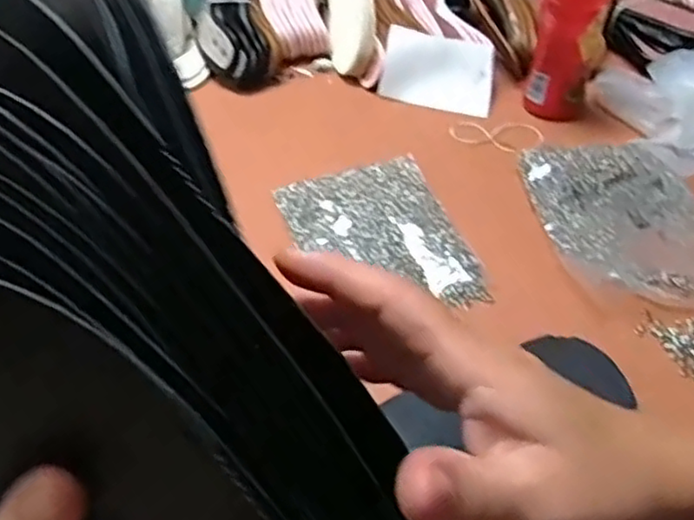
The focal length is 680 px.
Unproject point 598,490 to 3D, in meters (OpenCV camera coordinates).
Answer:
(0.071, 0.065, 0.200)

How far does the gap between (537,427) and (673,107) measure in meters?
0.583

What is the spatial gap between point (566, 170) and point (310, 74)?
1.059 ft

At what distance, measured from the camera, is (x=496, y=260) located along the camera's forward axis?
0.591 m

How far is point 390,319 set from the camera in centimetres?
21.5

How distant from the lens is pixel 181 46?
0.809m

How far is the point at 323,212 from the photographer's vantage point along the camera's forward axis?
24.57 inches

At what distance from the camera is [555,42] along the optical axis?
68.1 cm

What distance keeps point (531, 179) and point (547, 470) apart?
1.617 feet

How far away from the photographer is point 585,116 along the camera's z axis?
721 mm

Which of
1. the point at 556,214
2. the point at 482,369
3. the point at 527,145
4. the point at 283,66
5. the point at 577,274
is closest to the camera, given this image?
the point at 482,369

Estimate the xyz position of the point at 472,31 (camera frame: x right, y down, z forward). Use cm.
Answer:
(13.9, -25.4, 75.7)

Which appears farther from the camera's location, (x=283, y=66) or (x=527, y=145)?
(x=283, y=66)

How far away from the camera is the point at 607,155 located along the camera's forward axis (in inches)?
25.61

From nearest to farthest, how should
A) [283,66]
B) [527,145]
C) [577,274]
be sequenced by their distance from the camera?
[577,274], [527,145], [283,66]

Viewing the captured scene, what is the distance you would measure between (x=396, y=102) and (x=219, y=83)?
0.698 feet

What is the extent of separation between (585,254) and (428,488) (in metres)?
0.469

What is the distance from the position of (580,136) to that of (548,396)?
55.5cm

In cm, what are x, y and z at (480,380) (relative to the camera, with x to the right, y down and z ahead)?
(4.0, 3.6, 20.7)

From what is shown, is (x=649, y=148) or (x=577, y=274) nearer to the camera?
(x=577, y=274)

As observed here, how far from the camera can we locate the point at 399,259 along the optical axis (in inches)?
23.16

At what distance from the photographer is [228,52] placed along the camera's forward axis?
76.5cm

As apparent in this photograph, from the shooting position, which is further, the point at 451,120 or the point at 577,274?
the point at 451,120
